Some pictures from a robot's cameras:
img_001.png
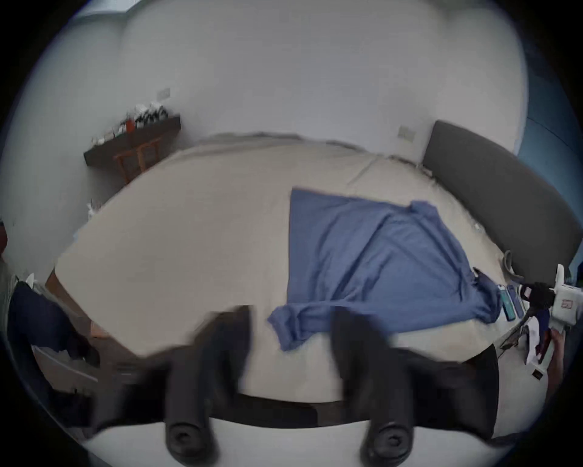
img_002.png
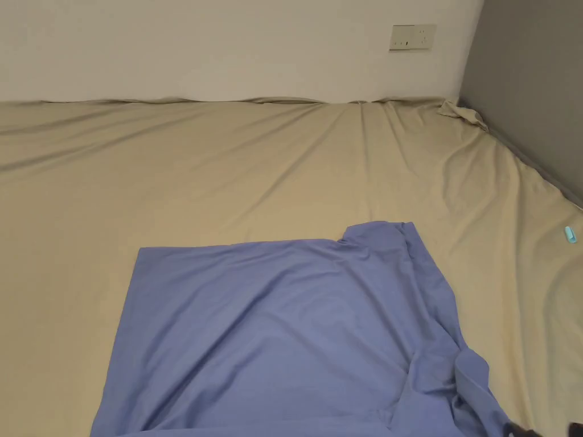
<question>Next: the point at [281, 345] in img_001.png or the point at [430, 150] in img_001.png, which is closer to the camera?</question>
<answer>The point at [281, 345] in img_001.png.</answer>
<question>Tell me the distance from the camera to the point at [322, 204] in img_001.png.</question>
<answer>Around 20.9 inches.</answer>
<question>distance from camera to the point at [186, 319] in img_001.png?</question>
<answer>Around 9.4 inches.</answer>
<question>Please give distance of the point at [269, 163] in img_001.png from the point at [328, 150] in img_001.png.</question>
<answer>Around 21.6 inches.</answer>
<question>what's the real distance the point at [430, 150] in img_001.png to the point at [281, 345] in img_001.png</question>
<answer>Around 69.4 inches.</answer>
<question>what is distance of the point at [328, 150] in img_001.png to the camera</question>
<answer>Around 43.3 inches.</answer>
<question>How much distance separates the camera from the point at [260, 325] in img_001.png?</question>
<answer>Around 10.0 inches.</answer>
